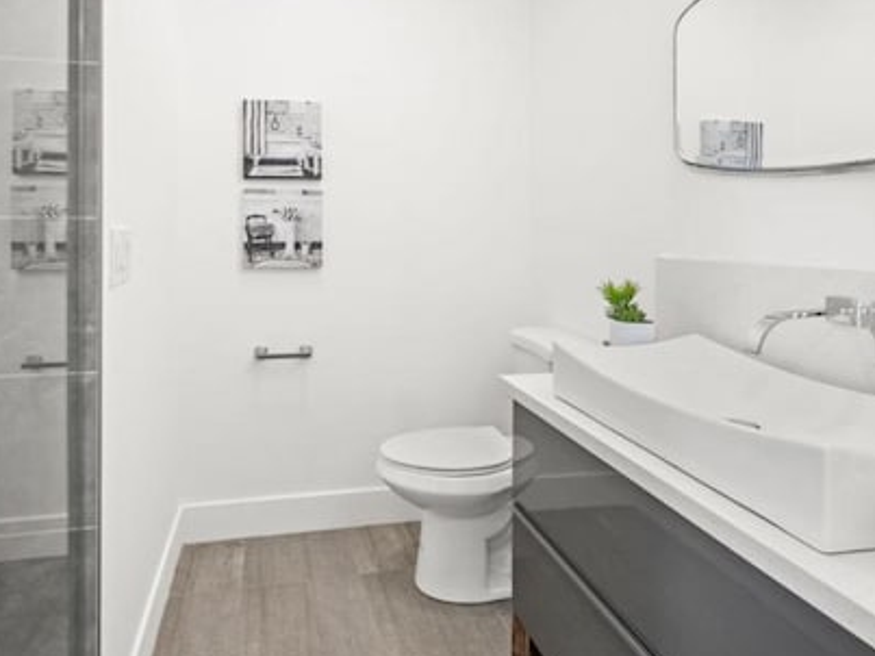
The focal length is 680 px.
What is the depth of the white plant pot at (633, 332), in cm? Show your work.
Endpoints: (607, 331), (655, 333)
Physical size ≈ 12.5 cm
Size in pixels = √((655 − 607)² + (333 − 331)²) = 48 px
Distance from the camera = focal length × physical size / size in pixels = 680 × 12.5 / 48 = 177.1 cm
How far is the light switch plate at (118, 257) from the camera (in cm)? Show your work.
Endpoints: (120, 227), (119, 287)
Physical size ≈ 13.1 cm
Size in pixels = √((120 − 119)² + (287 − 227)²) = 60 px
Distance from the camera = focal length × physical size / size in pixels = 680 × 13.1 / 60 = 148.5 cm
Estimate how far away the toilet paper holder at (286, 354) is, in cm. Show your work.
Endpoints: (252, 354), (313, 352)
Physical size ≈ 22.7 cm
Size in pixels = √((313 − 252)² + (354 − 352)²) = 61 px
Distance from the camera = focal length × physical size / size in pixels = 680 × 22.7 / 61 = 253.0 cm
